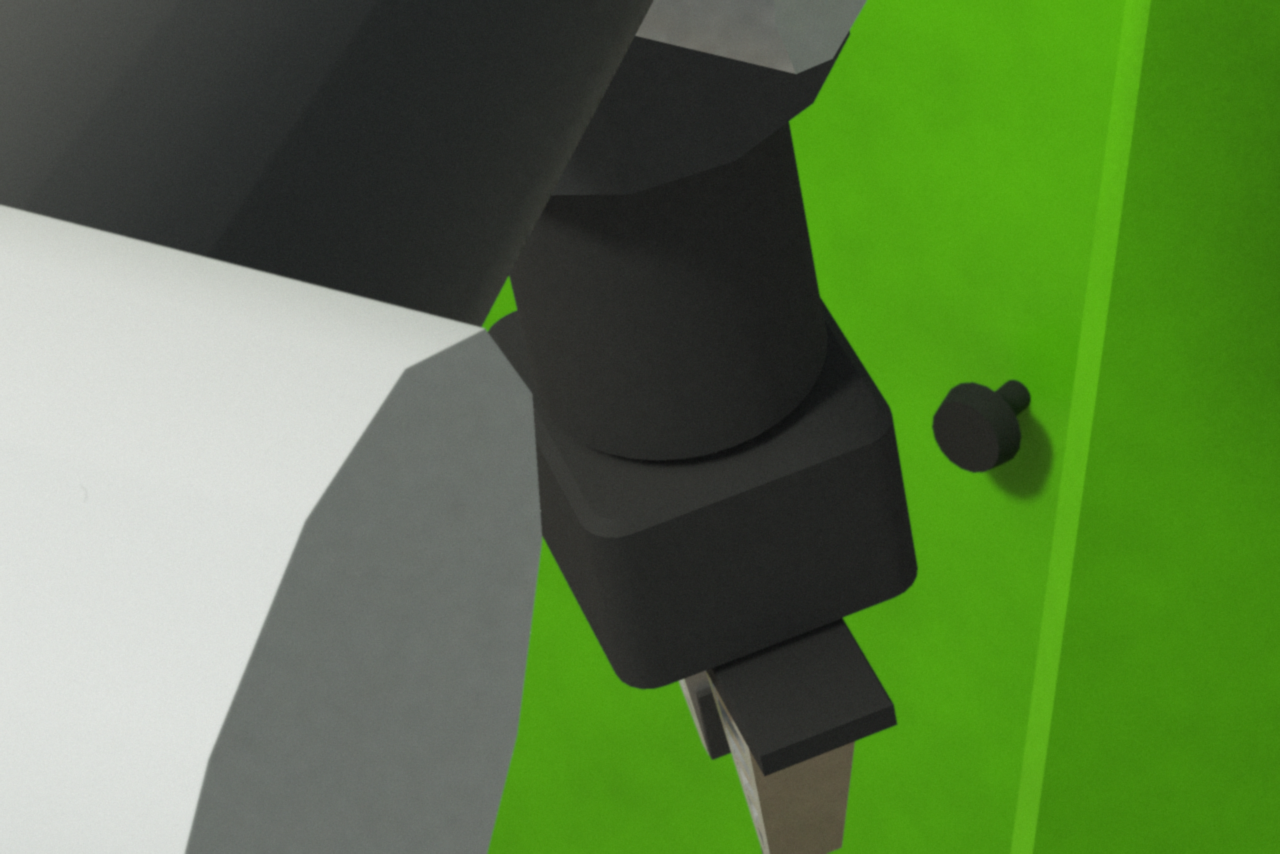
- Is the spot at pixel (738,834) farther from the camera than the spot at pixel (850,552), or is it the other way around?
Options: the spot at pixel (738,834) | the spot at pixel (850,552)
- the spot at pixel (738,834)
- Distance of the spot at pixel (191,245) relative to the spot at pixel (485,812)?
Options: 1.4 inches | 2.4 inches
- 2.4 inches
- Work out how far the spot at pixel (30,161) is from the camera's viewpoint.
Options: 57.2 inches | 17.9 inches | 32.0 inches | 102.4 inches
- 17.9 inches
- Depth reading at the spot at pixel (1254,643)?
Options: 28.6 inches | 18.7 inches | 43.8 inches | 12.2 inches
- 43.8 inches
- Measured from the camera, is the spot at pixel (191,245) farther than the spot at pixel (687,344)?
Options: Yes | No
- No
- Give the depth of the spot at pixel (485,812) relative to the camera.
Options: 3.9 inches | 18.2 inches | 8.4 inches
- 18.2 inches
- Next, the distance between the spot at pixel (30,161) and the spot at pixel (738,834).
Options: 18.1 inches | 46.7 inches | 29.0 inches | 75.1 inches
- 46.7 inches
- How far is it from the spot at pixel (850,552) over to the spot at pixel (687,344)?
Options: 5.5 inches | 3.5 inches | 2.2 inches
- 2.2 inches
